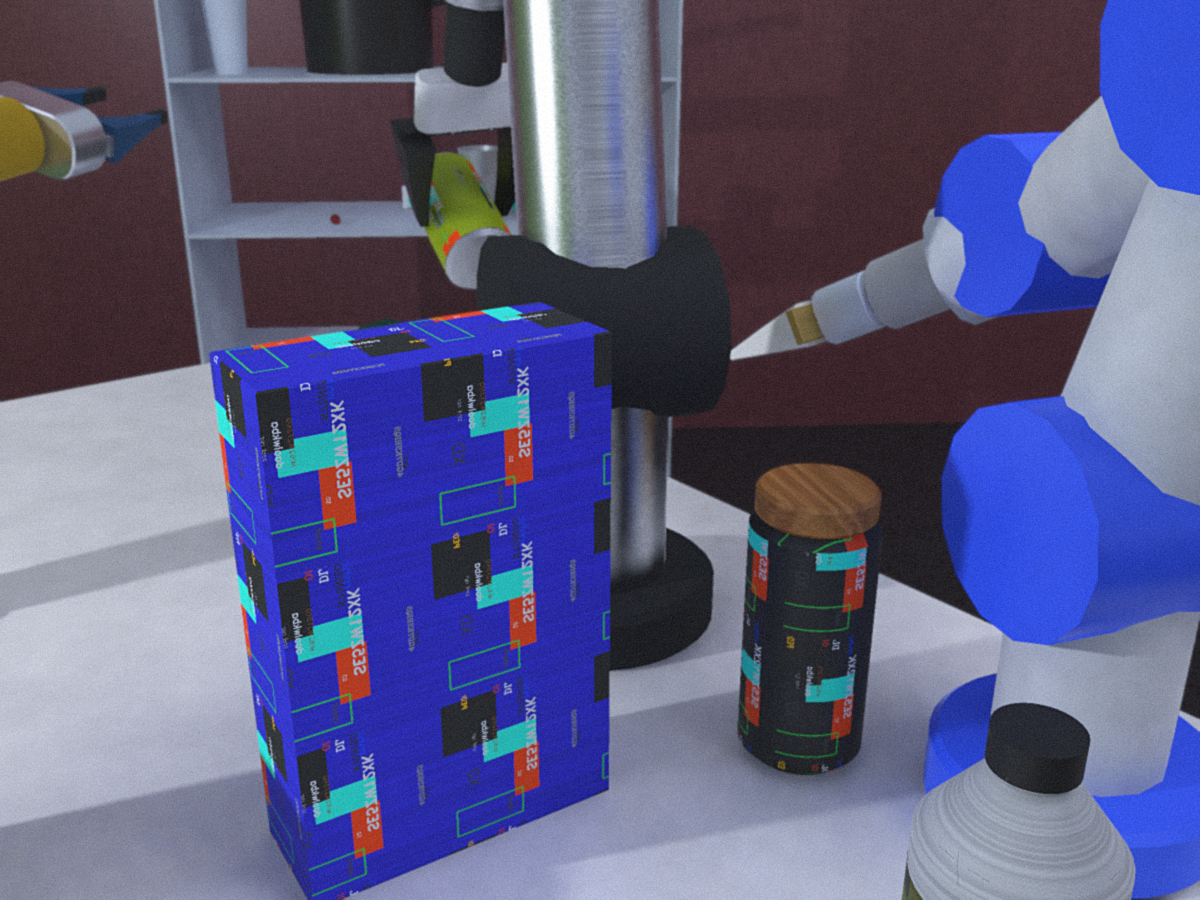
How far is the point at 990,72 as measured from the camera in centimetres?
259.6

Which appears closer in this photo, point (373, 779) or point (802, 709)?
point (373, 779)

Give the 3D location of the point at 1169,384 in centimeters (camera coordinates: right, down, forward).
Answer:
(20.7, -2.4, 42.0)

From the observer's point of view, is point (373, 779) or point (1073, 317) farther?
point (1073, 317)

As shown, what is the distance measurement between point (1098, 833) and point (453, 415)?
26.6 cm

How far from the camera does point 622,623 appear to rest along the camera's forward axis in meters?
0.647

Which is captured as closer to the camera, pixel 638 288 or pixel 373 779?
pixel 373 779

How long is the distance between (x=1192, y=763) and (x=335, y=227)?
1491mm

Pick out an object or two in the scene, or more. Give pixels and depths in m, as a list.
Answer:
- box (422, 581): 0.463 m
- jar (808, 616): 0.533 m

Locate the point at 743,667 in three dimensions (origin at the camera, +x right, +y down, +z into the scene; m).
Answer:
(0.071, 0.108, 0.573)

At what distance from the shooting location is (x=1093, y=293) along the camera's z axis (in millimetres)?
651

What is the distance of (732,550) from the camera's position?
0.804m

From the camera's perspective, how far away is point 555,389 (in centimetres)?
46.9

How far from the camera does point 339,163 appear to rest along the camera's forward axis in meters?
2.571

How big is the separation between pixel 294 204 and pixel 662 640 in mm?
1504

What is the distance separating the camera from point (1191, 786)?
1.673 ft

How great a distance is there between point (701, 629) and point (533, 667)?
19.9cm

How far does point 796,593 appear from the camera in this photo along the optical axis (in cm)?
53.1
